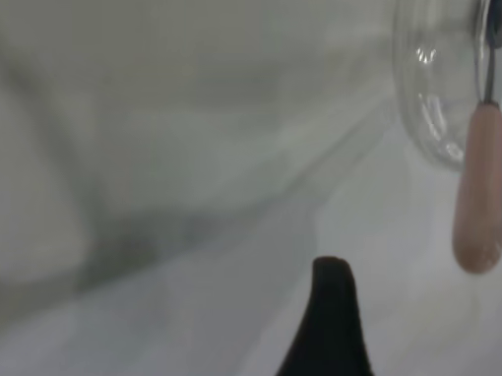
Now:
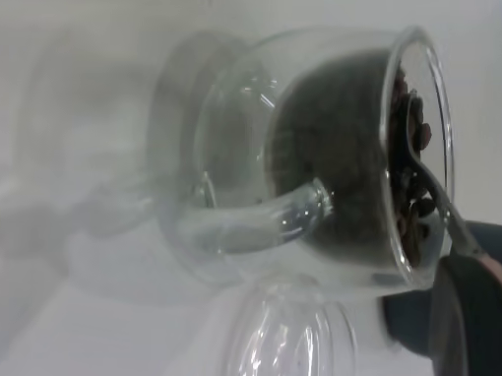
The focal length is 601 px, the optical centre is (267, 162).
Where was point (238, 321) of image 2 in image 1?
out of view
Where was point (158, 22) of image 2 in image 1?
out of view
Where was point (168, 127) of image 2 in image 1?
out of view
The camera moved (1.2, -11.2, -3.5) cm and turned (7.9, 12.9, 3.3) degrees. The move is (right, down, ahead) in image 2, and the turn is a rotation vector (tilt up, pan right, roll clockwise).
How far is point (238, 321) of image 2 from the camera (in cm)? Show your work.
Match in image 1: out of view, so can't triangulate
Estimated depth ~ 25.2 cm
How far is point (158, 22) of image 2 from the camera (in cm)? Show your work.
Match in image 1: out of view, so can't triangulate
Estimated depth ~ 21.4 cm
